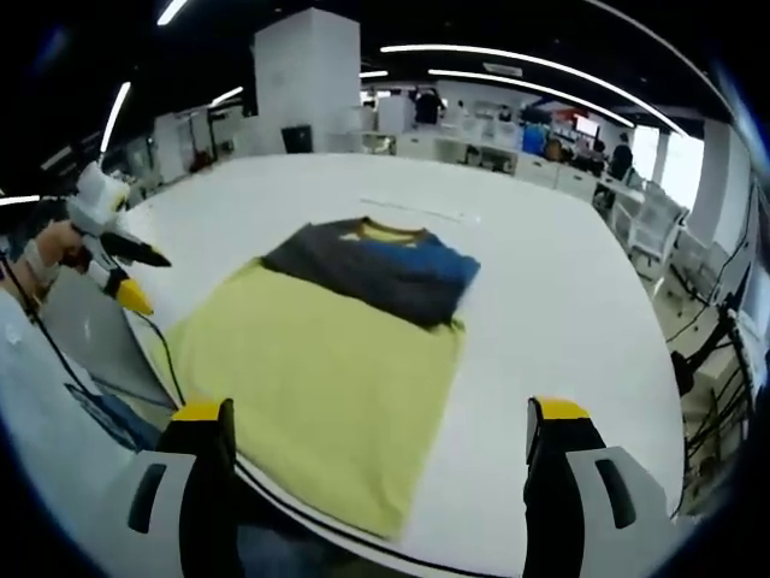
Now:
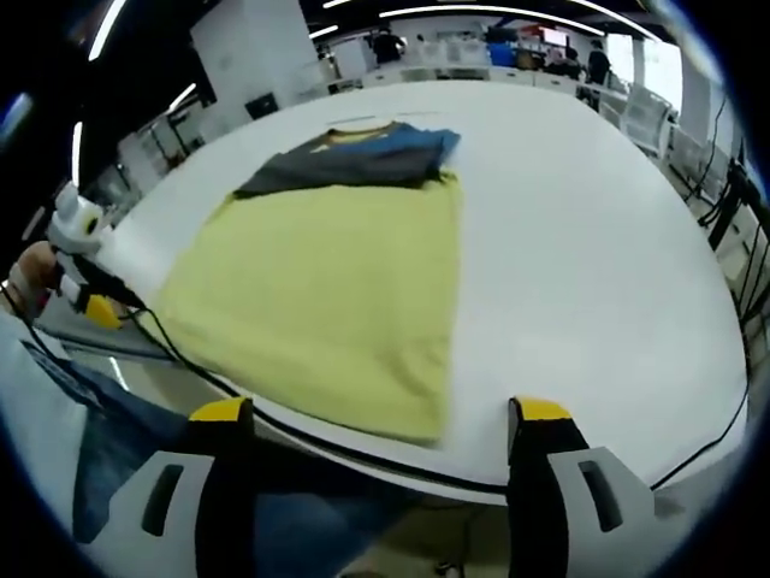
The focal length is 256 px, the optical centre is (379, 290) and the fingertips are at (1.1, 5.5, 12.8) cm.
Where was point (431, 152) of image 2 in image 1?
[450, 290]
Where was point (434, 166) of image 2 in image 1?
[449, 311]
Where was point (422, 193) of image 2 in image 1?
[431, 337]
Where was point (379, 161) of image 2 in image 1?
[403, 285]
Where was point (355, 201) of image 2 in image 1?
[370, 325]
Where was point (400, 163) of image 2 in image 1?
[420, 295]
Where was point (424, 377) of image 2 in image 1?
[394, 503]
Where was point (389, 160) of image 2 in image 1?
[412, 288]
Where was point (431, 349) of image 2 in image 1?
[402, 485]
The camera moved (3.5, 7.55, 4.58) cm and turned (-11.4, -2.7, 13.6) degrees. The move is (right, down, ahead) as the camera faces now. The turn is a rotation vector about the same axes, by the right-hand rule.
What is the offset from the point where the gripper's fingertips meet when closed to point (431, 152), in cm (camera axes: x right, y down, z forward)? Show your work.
In image 1: (450, 290)
Lens distortion: too large to triangulate
Depth by eye ≈ 26.7 cm
Right of the camera ≈ 6.1 cm
Down from the camera ≈ -16.4 cm
Offset = (right, down, depth) − fingertips = (6.1, -16.4, 26.7) − (1.1, 5.5, 12.8) = (5.0, -21.9, 13.9) cm
Is that point where the fingertips would close? no
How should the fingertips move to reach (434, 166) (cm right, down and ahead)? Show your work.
In image 1: (449, 311)
Lens distortion: too large to triangulate
Depth by eye ≈ 24.2 cm
Right of the camera ≈ 5.8 cm
Down from the camera ≈ -13.0 cm
Offset = (right, down, depth) − fingertips = (5.8, -13.0, 24.2) − (1.1, 5.5, 12.8) = (4.7, -18.5, 11.4) cm
Is that point where the fingertips would close? no
